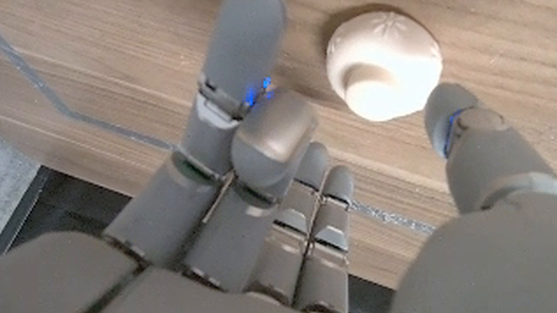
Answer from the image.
Is the breadth of the cap smaller than 0.03 m? No
How much distance separates the camera from the cap? The cap sits about 0.157 m away.
